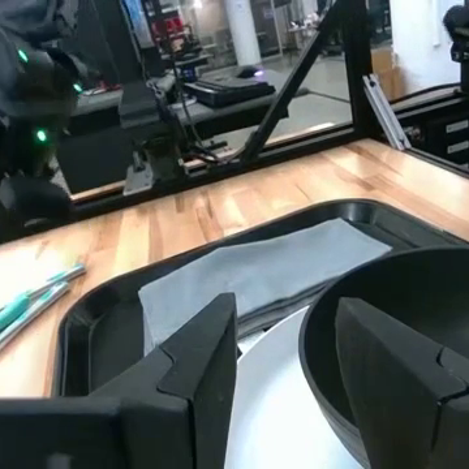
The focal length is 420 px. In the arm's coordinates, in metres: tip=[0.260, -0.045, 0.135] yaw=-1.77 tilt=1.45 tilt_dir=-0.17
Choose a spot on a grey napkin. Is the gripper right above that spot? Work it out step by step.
Grey napkin: at (272, 269)
Going straight down, the gripper lands: below the picture
Gap right in the picture ≈ -0.019 m
Gap up in the picture ≈ 0.258 m
Picture right, in the arm's axes = (cos(yaw), sin(yaw)) = (cos(-1.77), sin(-1.77)) = (-0.198, -0.980)
Picture up, in the arm's axes = (-sin(yaw), cos(yaw)) = (0.980, -0.198)
Move = gap right * picture right + gap up * picture up = -0.019 * (-0.198, -0.980) + 0.258 * (0.980, -0.198) = (0.257, -0.032) m
New position = tip + move = (0.260, -0.045) + (0.257, -0.032) = (0.517, -0.077) m
Length of the move = sqrt(0.257^2 + (-0.032)^2) = 0.259 m
Lined up (within 0.02 m)? 0.259 >= 0.02, so no
